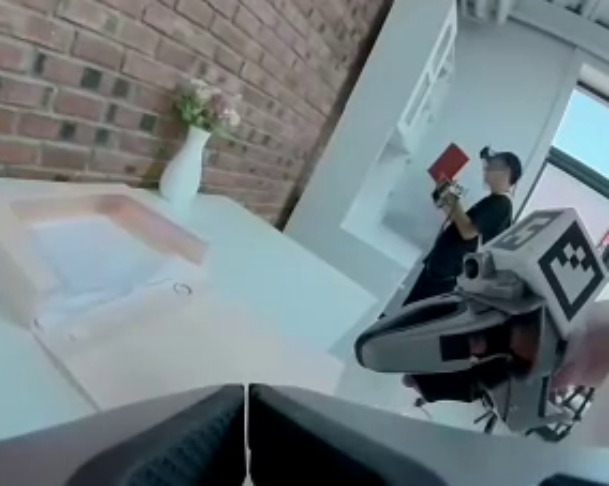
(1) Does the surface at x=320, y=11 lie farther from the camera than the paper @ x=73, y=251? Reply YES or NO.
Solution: YES
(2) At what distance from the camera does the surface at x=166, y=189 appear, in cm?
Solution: ~85.7 cm
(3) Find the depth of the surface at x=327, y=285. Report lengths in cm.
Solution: ~88.1 cm
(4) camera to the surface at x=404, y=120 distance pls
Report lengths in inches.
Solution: ~61.1 in
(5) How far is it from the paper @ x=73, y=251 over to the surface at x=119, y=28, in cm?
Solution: ~51.1 cm
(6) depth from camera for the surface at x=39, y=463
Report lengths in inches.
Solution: ~1.9 in
